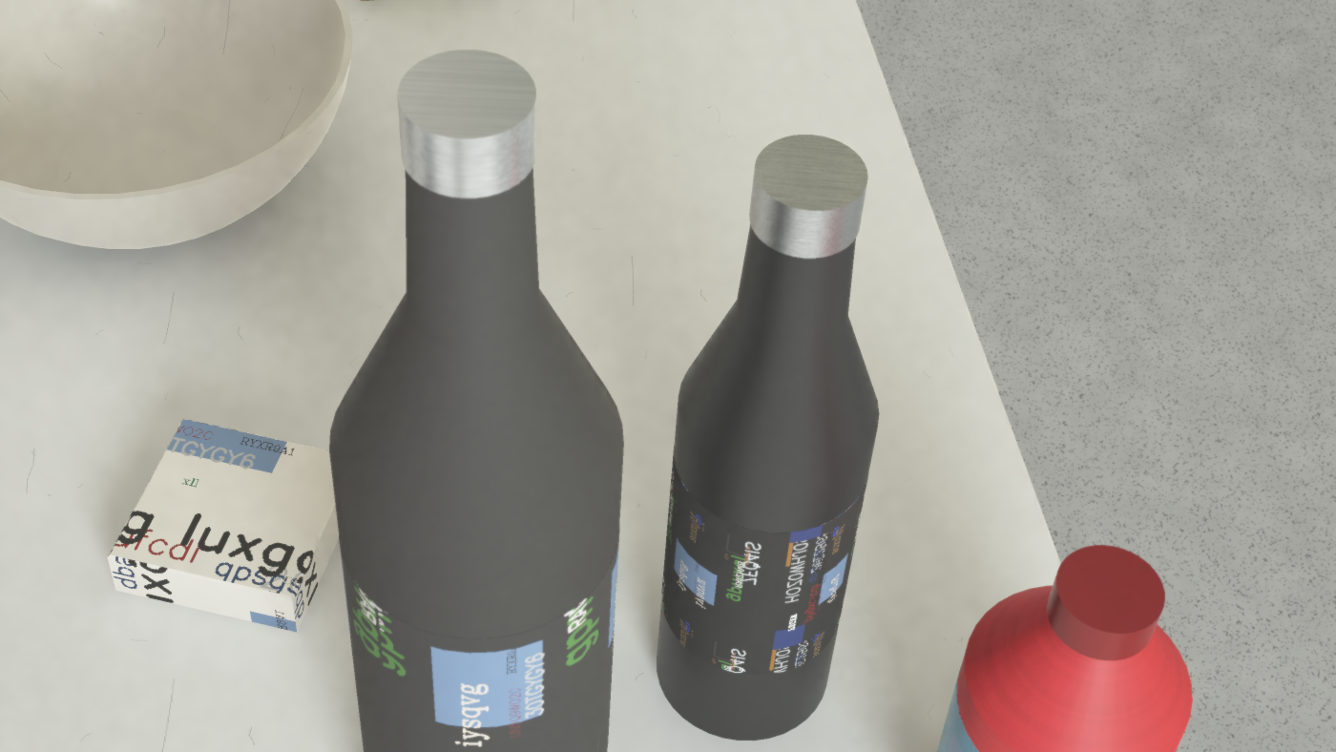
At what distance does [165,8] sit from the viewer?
877mm

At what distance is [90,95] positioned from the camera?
871 millimetres

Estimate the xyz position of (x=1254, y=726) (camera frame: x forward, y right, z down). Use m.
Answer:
(1.803, 0.528, 0.316)

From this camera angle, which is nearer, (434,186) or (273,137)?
(434,186)

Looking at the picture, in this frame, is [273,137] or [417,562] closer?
[417,562]

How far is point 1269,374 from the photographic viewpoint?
2097mm

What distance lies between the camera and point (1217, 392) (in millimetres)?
2076

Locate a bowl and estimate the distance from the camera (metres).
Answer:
(160,112), 0.871 metres

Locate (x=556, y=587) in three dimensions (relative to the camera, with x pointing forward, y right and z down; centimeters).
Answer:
(51.5, -2.9, 5.4)

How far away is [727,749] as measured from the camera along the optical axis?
26.57 inches

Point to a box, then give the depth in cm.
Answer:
(231, 527), 70.1 cm

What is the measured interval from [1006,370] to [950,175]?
302 mm

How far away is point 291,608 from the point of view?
687 mm

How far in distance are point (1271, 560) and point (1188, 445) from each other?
0.154m

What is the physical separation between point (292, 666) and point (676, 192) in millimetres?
281

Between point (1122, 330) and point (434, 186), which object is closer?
point (434, 186)

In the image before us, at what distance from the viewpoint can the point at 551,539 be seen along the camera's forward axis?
0.498m

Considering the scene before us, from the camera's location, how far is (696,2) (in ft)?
3.114

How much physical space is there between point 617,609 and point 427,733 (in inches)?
6.39
